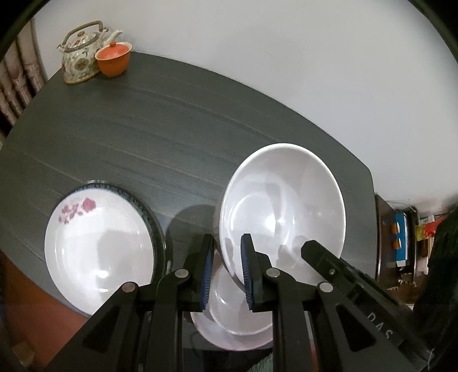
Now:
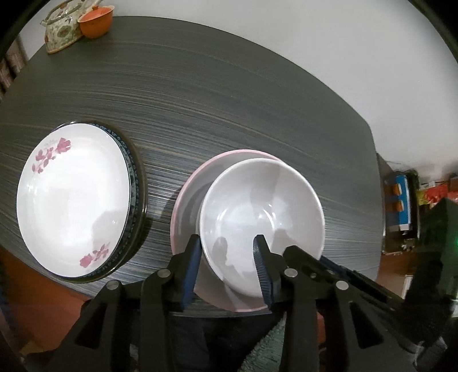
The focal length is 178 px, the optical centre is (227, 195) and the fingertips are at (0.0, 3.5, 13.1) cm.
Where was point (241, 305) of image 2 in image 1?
[235, 344]
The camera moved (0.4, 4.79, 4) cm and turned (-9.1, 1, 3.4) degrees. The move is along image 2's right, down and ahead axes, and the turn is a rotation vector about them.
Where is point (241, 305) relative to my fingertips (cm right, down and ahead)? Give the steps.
Same point in image 1: (235, 344)
Lens distortion: too large to triangulate
Estimated depth ≈ 13.3 cm
Right of the camera ≈ 1.2 cm
Down from the camera ≈ 9.5 cm
Offset = (right, down, depth) − fingertips = (1.2, 9.5, 13.3) − (0.0, 3.5, 13.1) = (1.2, 6.0, 0.2) cm
Between the fingers? no
